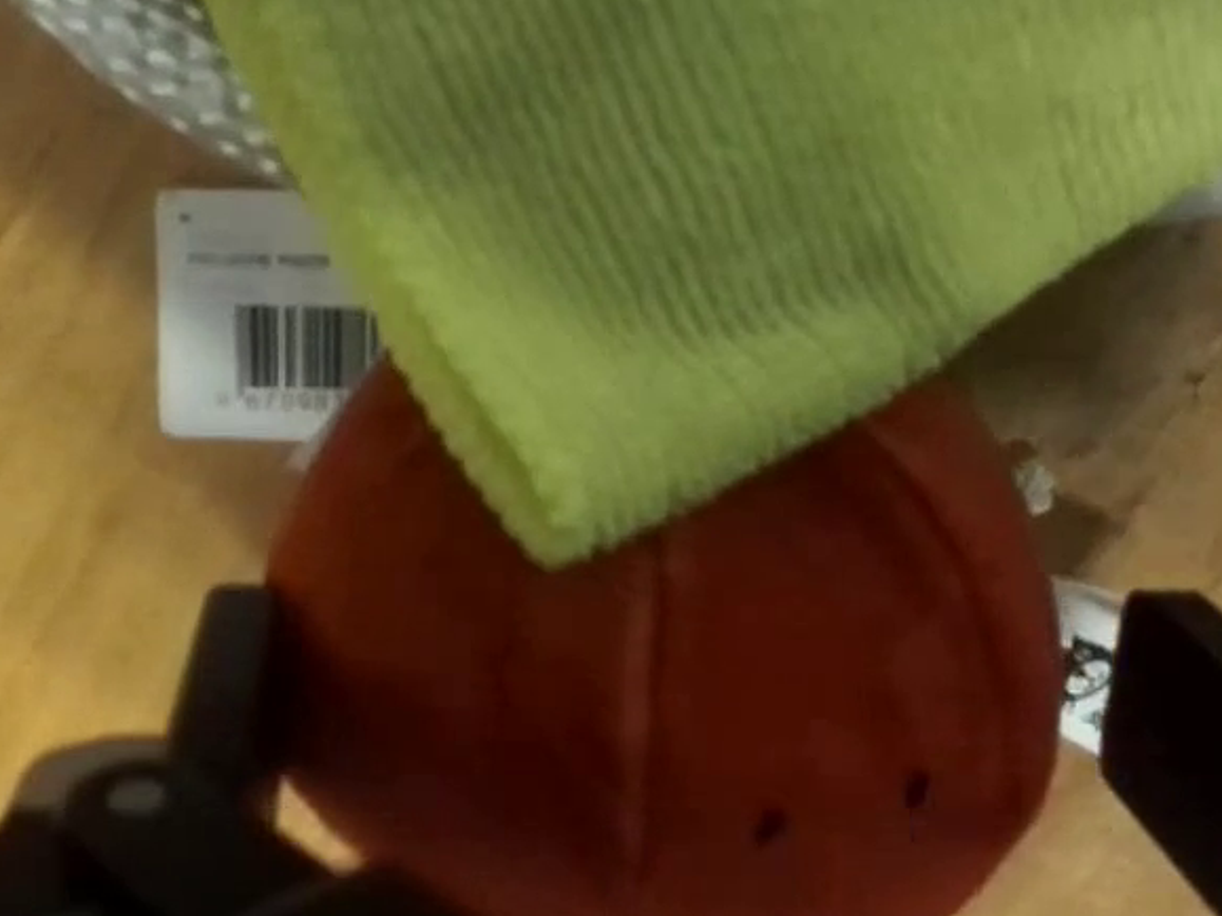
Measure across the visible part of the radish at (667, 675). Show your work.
Actual size ≈ 7.0 cm
Opposite edges: (294, 644), (1057, 709)
Apparent size = √((1057 - 294)² + (709 - 644)²) = 766 px
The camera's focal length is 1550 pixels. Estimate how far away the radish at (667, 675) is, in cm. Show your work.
Distance = focal length × actual size / apparent size = 1550 × 7.0 / 766 = 14.2 cm
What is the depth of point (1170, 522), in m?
0.20
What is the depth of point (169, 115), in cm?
16.4
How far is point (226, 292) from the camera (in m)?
0.18
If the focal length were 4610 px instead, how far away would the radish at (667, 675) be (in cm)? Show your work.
Distance = focal length × actual size / apparent size = 4610 × 7.0 / 766 = 42.1 cm
